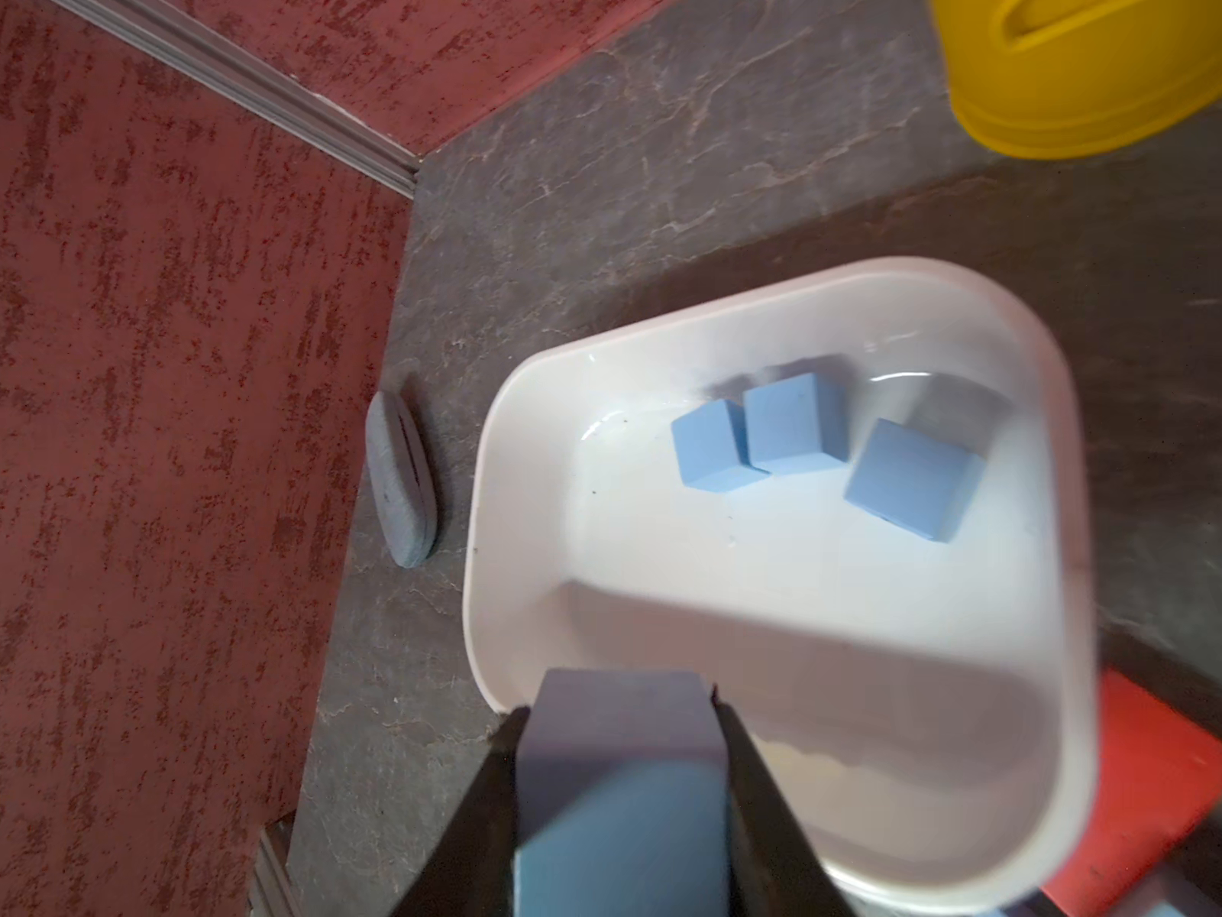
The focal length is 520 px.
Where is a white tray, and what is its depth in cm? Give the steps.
Pixel: (898, 657)
Edge pixels: (464, 596), (1091, 581)
Span in pixels = sqrt((1091 - 464)^2 + (596 - 581)^2) = 627 px
Real span ≈ 24.3 cm
Depth = focal length * real span / span in pixels = 520 * 24.3 / 627 = 20.2 cm
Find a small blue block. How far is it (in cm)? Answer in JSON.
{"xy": [913, 482], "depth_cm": 16.7}
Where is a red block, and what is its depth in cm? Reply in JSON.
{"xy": [1168, 769], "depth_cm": 13.4}
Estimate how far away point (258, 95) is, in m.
0.508
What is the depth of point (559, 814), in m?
0.072
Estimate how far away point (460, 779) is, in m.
0.353
